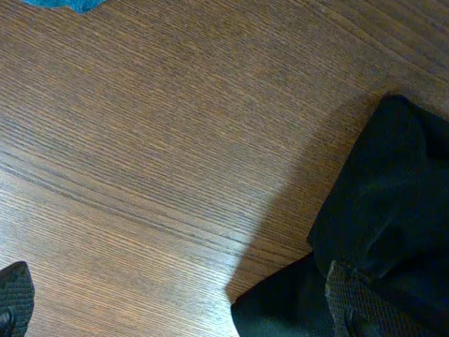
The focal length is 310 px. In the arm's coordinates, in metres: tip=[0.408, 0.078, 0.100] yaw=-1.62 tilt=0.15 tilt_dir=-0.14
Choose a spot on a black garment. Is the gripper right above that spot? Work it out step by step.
Black garment: at (397, 226)
Where the gripper would land: (179, 170)
Error right in the picture ≈ 0.150 m
Error up in the picture ≈ -0.038 m
Picture right, in the arm's axes = (cos(yaw), sin(yaw)) = (cos(-1.62), sin(-1.62)) = (-0.049, -0.999)
Picture up, in the arm's axes = (-sin(yaw), cos(yaw)) = (0.999, -0.049)
Move = error right * picture right + error up * picture up = 0.150 * (-0.049, -0.999) + (-0.038) * (0.999, -0.049) = (-0.045, -0.148) m
Target = tip + move = (0.408, 0.078) + (-0.045, -0.148) = (0.363, -0.070) m
Distance to move = sqrt((-0.045)^2 + (-0.148)^2) = 0.155 m
Lined up (within 0.02 m)? 0.155 >= 0.02, so no
